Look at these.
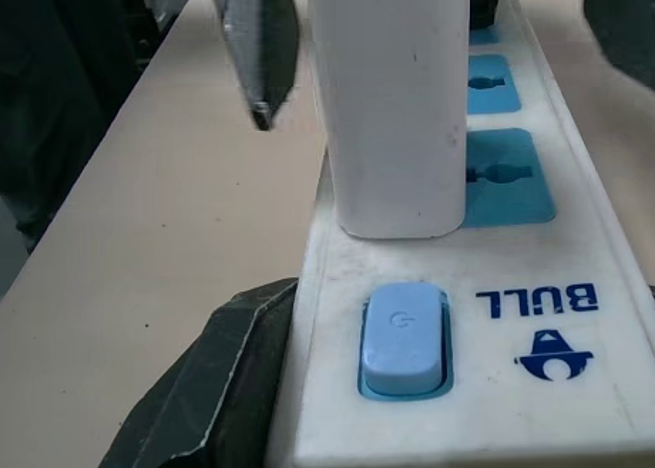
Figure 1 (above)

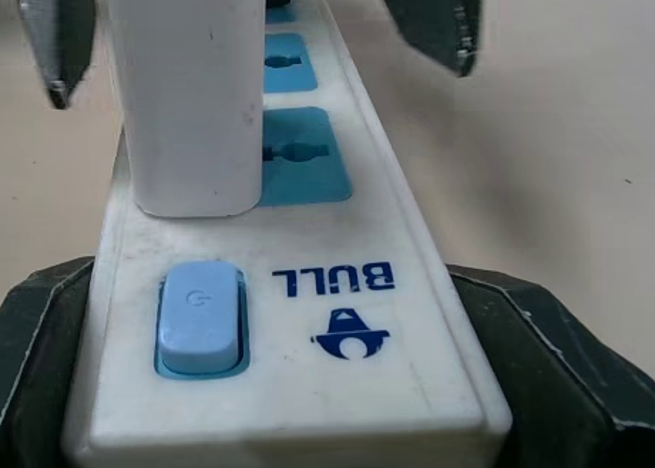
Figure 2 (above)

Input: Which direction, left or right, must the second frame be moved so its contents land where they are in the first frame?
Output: right
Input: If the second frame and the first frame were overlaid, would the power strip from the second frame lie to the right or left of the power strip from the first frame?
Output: left
